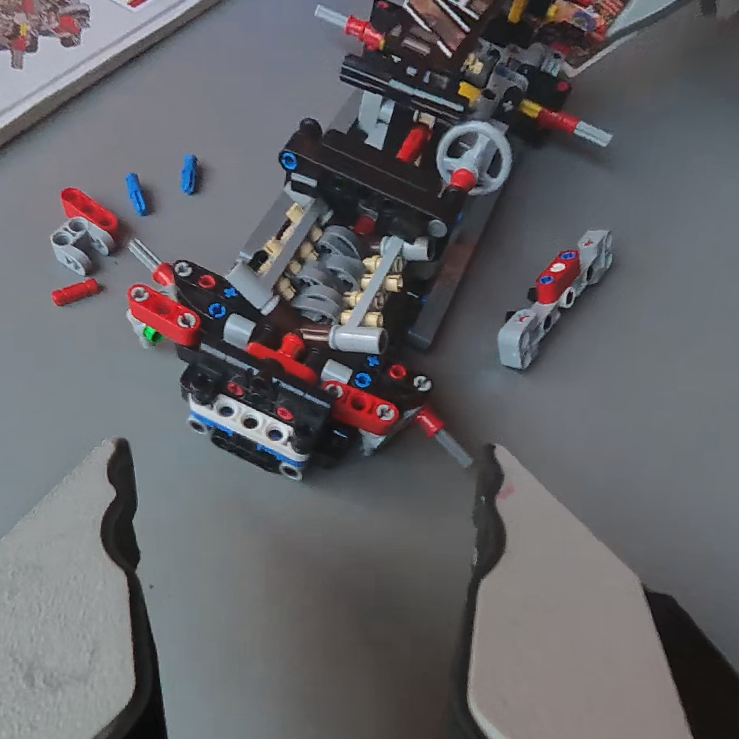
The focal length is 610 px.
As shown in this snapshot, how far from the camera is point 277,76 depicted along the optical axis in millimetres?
296

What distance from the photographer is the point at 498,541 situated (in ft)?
0.320

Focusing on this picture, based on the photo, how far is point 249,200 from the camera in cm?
25.3

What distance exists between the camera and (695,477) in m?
0.227

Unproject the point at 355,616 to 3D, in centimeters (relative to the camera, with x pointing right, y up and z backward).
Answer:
(-0.5, -7.4, -17.0)

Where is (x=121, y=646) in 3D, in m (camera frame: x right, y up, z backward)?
(-0.032, -0.036, -0.071)

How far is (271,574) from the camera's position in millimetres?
171

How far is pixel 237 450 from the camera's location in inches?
7.40

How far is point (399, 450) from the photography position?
8.08 inches

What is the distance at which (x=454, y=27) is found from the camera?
0.769 ft

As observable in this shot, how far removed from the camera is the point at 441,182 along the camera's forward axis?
7.98 inches
